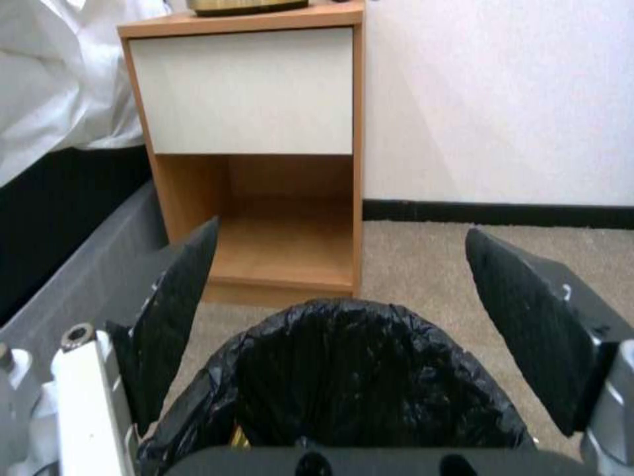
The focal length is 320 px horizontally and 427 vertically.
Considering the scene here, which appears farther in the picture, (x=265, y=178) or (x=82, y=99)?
(x=265, y=178)

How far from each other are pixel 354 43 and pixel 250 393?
381mm

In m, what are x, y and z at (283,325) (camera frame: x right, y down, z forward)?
(-0.029, 0.061, 0.297)

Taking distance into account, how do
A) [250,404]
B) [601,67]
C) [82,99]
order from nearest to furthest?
[250,404]
[82,99]
[601,67]

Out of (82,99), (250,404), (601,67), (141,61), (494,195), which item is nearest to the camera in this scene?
(250,404)

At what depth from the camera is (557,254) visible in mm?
780

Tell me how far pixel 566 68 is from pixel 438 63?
0.276m

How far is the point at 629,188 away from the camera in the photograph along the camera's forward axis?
0.795 meters

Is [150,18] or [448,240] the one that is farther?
[448,240]

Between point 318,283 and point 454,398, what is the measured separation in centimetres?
39.6

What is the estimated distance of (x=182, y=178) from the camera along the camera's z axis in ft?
2.235

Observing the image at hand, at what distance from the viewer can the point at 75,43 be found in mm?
416

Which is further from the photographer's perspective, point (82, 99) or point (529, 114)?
point (529, 114)

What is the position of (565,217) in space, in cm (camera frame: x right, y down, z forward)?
(66.4, -3.9, 84.7)

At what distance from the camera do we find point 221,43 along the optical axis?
1.619ft

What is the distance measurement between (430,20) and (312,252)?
0.474 meters

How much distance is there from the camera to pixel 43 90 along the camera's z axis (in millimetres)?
404

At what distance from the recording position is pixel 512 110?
0.770m

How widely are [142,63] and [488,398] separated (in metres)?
0.589

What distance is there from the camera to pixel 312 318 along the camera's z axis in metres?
0.303

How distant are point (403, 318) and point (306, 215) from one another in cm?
56.2

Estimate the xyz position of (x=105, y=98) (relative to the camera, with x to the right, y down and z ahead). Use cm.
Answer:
(-35.4, -17.5, 53.8)

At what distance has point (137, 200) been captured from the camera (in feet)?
2.225
